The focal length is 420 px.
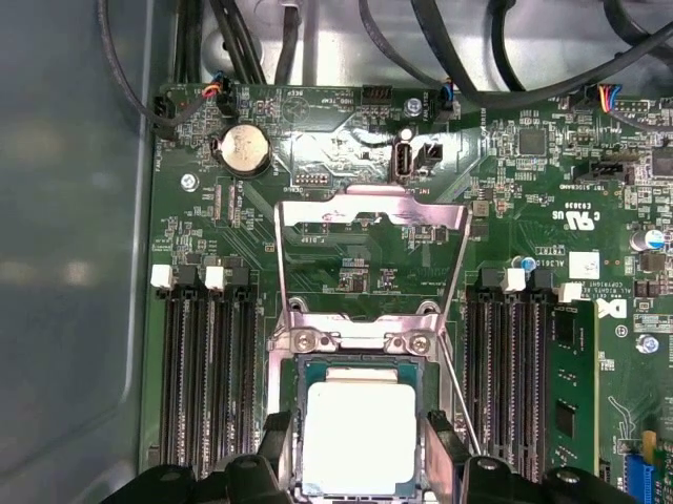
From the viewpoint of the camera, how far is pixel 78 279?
13.1 cm

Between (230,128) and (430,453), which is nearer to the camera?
(430,453)

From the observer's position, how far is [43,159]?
11.4cm

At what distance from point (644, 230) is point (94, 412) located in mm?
224

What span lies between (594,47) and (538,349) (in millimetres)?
144

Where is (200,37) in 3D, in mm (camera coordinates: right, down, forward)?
(-64, -105, 198)

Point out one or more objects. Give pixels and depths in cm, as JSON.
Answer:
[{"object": "cpu", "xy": [357, 435], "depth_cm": 16.3}]

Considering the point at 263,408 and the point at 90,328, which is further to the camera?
the point at 263,408

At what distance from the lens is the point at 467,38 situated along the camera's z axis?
195 millimetres

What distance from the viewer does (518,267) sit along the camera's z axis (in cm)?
17.5

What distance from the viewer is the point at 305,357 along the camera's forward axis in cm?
17.0

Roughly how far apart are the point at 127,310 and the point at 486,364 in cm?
14.6

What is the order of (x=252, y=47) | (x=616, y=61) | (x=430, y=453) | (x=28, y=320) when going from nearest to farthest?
(x=28, y=320) → (x=430, y=453) → (x=616, y=61) → (x=252, y=47)

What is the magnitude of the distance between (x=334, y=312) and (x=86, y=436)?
0.322 ft

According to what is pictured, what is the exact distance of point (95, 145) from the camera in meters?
0.14

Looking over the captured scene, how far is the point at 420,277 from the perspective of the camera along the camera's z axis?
175mm

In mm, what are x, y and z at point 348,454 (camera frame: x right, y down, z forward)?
(6, 77, 162)

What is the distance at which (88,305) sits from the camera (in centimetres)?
13.8
